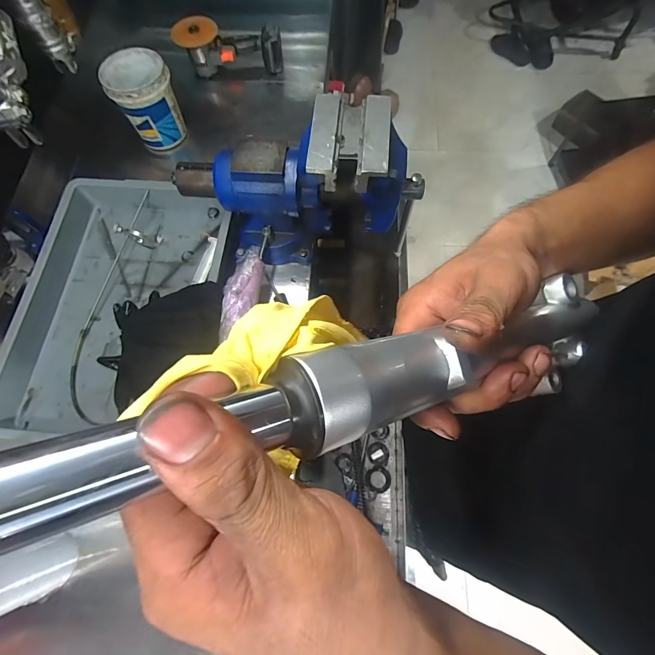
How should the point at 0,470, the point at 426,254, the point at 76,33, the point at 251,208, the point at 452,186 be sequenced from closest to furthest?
1. the point at 0,470
2. the point at 251,208
3. the point at 76,33
4. the point at 426,254
5. the point at 452,186

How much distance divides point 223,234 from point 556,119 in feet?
7.739

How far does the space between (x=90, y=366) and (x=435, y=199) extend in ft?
6.443

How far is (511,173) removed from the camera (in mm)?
1974

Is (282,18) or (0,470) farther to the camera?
(282,18)

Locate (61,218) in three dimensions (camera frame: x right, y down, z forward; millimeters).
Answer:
(-497, -204, 653)

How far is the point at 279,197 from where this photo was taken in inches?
22.01

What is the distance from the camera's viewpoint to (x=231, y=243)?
720mm

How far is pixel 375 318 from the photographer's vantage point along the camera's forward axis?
1.109 metres

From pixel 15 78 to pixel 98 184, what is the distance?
18.0 cm

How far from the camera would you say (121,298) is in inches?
26.12

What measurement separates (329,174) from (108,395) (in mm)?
507

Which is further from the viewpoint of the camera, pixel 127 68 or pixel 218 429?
pixel 127 68

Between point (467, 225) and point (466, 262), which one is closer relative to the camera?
point (466, 262)

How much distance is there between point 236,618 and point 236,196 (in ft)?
1.820

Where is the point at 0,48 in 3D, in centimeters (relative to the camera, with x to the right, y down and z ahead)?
(-50.0, -42.6, 53.4)

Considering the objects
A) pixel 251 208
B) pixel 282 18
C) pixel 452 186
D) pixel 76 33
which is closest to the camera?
pixel 251 208

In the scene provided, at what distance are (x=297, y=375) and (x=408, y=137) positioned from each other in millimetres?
2431

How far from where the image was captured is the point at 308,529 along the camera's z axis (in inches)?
4.10

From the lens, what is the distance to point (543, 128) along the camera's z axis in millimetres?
2159

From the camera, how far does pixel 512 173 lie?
1.972m

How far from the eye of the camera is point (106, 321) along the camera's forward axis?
2.134ft

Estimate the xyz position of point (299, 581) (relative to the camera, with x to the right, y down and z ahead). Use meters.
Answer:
(-0.008, 0.074, 0.101)
